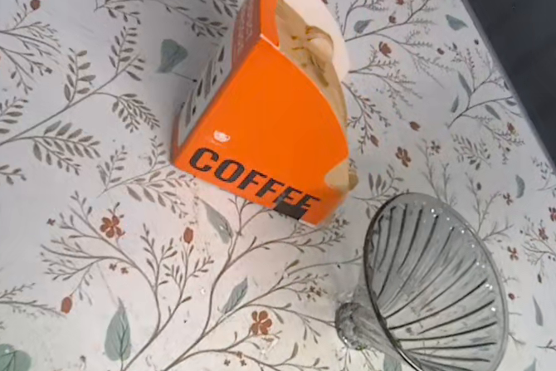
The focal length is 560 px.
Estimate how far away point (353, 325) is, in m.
0.374
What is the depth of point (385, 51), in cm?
51.3
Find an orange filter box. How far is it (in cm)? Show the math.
Position in the image: (258, 139)
Opposite edges: (212, 57), (345, 132)
Size in pixels = sqrt((345 - 212)^2 + (132 - 57)^2) = 153 px
True size ≈ 8.4 cm
Depth = focal length * true size / size in pixels = 560 * 8.4 / 153 = 30.7 cm
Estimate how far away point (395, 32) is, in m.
0.532
